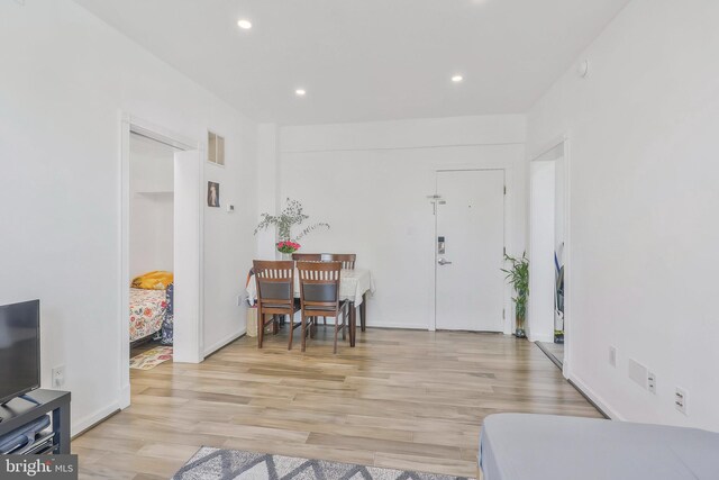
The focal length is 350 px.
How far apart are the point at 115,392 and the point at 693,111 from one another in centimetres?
375

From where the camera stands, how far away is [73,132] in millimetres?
2096

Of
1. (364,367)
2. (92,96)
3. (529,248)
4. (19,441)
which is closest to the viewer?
(19,441)

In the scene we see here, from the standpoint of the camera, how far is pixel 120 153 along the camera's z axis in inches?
95.2

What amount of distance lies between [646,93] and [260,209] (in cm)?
392

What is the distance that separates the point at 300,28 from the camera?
2.44 meters

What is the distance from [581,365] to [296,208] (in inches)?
141

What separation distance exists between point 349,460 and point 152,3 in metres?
2.93

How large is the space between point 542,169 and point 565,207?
3.50 ft

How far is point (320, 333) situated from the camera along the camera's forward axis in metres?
4.35

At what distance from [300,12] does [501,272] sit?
3543mm

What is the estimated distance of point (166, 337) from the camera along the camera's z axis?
12.7 feet

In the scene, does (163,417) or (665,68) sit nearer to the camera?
(665,68)

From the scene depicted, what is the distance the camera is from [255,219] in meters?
4.50

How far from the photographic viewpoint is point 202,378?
2.98m

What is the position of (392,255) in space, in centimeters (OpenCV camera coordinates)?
(43, 21, 457)

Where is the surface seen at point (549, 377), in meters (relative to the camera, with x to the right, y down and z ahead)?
(1.65, 1.19, 3.03)

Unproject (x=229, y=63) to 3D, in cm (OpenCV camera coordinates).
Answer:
(-109, -148, 294)

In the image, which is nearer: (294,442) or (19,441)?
(19,441)

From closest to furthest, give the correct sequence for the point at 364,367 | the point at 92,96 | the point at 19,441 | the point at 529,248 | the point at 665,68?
the point at 19,441 < the point at 665,68 < the point at 92,96 < the point at 364,367 < the point at 529,248

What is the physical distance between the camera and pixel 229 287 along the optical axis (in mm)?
3936

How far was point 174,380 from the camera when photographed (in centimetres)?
294
